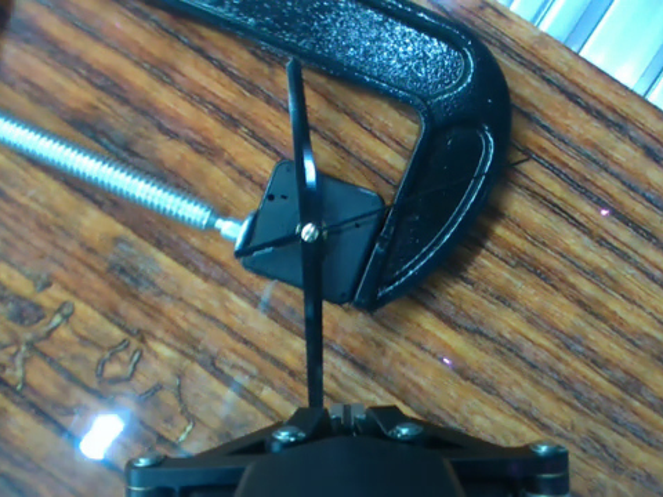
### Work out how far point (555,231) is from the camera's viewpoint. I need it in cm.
29 cm.

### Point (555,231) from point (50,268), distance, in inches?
10 in.

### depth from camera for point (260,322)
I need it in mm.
308 mm.

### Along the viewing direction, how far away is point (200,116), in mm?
300 mm.

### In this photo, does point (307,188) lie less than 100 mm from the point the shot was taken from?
No.

